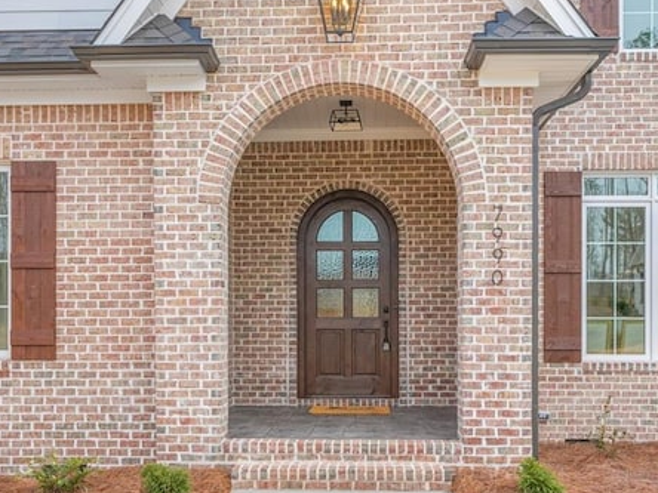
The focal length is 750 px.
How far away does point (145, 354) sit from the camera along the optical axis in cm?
681

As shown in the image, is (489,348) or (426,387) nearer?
(489,348)

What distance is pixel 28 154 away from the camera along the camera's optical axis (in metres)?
6.90

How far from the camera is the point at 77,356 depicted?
270 inches

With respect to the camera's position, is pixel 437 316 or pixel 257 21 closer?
pixel 257 21

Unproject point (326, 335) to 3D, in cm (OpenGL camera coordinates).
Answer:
(-2, -103, -871)

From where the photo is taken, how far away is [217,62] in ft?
20.6

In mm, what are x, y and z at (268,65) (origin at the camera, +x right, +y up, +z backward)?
(-509, 1534, -6357)

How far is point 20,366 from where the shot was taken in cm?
688

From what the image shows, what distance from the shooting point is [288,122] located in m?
8.19

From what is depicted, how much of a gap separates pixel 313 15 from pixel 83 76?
211cm

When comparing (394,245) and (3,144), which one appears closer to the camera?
(3,144)

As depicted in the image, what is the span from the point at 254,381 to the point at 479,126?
408 centimetres

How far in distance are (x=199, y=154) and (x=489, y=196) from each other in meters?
2.47

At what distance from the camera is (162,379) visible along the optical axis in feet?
21.0

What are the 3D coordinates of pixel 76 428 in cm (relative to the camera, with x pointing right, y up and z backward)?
(-228, -164, -684)

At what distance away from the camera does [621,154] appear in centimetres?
770

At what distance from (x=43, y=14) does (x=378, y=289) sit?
4.64 metres

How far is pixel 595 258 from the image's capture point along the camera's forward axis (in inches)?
310

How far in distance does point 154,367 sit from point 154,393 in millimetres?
263

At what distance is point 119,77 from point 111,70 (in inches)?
8.3
